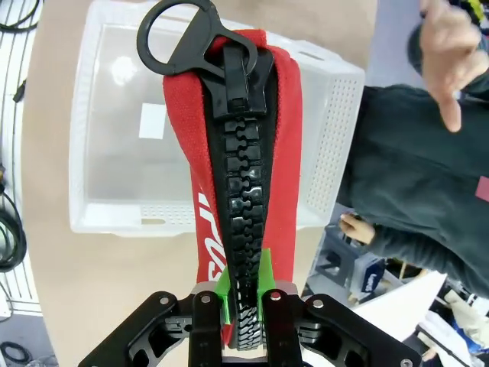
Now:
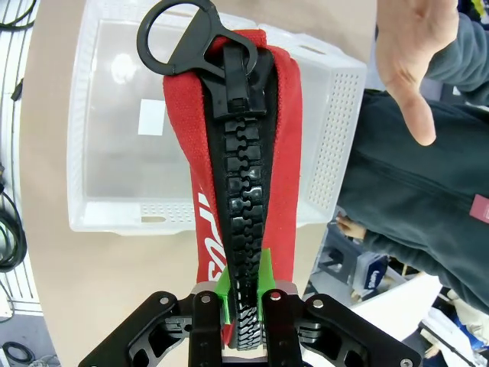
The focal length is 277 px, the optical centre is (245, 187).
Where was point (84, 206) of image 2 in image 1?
[85, 207]
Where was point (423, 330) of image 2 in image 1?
[420, 333]
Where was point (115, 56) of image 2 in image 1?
[116, 59]
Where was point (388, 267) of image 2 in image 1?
[385, 271]
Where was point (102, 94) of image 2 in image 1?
[104, 97]
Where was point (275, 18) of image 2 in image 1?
[275, 24]
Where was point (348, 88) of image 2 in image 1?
[347, 93]
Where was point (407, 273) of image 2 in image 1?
[404, 276]
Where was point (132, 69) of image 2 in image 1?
[133, 72]
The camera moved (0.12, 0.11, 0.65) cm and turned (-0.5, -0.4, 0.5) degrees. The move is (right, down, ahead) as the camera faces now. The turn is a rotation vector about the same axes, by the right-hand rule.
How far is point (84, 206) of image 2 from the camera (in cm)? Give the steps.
Match in image 1: (85, 207)
Lens distortion: too large to triangulate
Depth by eye ≈ 34.8 cm
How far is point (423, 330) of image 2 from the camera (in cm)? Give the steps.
Match in image 1: (420, 333)
Lens distortion: too large to triangulate
Depth by eye ≈ 159.2 cm
